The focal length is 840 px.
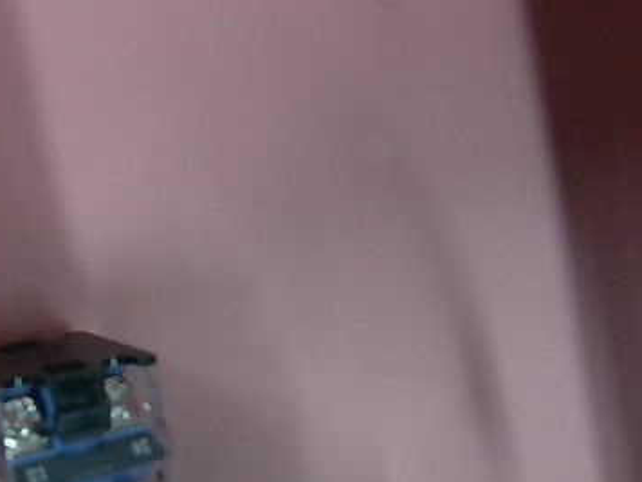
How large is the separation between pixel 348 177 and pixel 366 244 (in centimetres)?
1.4

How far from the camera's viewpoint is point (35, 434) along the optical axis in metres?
0.125

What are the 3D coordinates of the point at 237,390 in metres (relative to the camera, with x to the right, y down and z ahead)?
(-0.017, 0.030, 0.168)

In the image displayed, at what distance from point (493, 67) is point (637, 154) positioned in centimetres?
3.4

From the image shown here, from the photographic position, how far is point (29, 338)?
0.532ft

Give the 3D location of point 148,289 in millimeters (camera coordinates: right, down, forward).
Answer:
(-34, 10, 165)

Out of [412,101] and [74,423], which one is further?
[412,101]

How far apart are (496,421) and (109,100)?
10.2cm

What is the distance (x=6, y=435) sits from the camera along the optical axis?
12.3 centimetres

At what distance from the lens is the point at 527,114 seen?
0.173 meters

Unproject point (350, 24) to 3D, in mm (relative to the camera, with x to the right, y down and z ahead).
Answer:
(6, -42, 168)

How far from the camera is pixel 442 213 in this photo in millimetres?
171

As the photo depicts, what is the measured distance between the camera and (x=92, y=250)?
163 millimetres

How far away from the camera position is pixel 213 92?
0.543ft

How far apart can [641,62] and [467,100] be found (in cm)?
3.6

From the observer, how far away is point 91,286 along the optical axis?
16.4 centimetres

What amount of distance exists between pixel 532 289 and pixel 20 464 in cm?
10.5

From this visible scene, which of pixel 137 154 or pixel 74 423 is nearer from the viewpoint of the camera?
pixel 74 423

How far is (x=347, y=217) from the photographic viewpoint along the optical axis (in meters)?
0.169

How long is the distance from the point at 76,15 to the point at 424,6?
0.067 m
